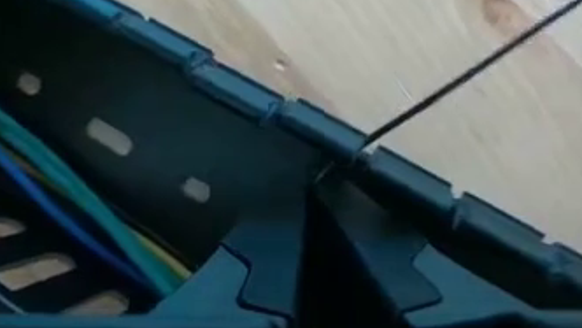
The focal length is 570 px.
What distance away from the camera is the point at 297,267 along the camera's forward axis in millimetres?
71

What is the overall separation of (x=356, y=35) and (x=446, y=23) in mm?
20

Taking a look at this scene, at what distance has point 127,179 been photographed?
12.3cm

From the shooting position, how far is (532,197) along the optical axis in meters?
0.124

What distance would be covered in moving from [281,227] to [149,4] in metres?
0.080

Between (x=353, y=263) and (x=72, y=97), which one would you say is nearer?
(x=353, y=263)

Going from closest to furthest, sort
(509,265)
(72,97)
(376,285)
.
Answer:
1. (376,285)
2. (509,265)
3. (72,97)

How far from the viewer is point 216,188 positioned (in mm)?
118

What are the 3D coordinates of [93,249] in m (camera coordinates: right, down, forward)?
(-0.042, 0.018, 0.121)

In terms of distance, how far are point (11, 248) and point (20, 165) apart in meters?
0.019

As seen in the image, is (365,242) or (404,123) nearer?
(365,242)

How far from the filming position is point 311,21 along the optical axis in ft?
0.431

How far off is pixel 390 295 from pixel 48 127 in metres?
0.091

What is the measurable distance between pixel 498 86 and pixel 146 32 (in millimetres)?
76

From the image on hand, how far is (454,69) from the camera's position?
12.7 centimetres

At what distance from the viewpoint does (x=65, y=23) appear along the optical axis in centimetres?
11.7

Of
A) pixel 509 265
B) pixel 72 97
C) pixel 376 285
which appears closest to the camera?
pixel 376 285

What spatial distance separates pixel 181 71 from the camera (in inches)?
4.33

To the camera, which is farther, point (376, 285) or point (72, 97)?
point (72, 97)

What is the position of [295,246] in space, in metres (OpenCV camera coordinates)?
(0.000, 0.010, 0.075)

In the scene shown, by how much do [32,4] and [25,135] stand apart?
29mm

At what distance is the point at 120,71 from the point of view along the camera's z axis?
11.7cm

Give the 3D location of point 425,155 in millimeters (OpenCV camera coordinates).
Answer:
(29, -2, 127)
